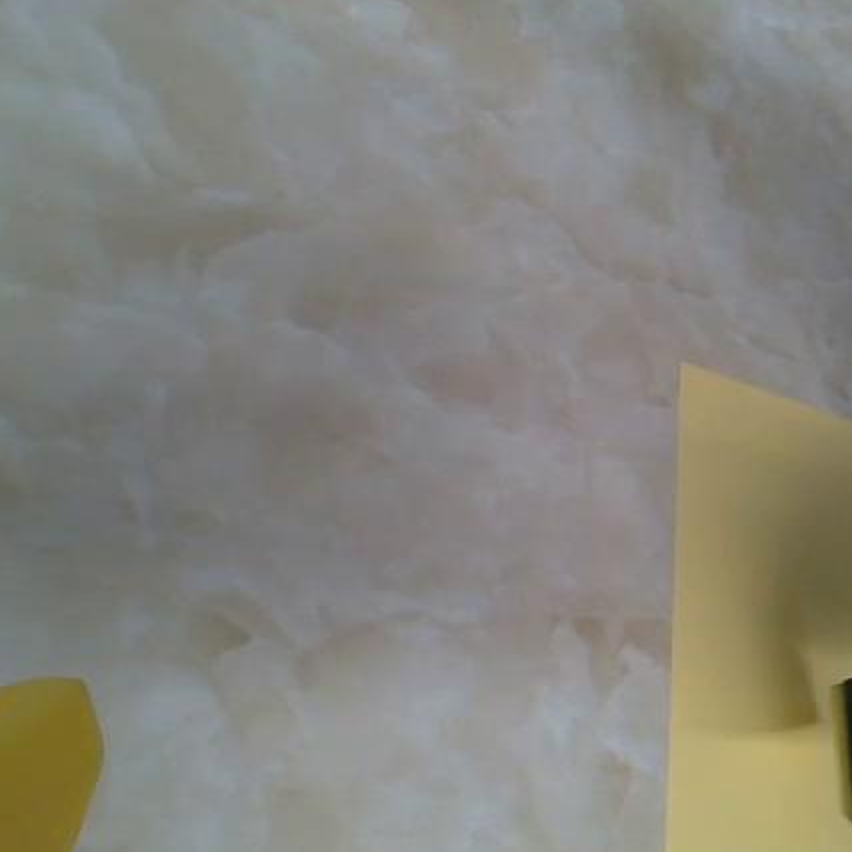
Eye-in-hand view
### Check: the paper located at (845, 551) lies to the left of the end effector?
no

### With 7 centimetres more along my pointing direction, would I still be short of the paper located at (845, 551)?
yes

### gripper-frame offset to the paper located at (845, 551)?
right by 12.1 centimetres, down by 8.0 centimetres and forward by 15.4 centimetres

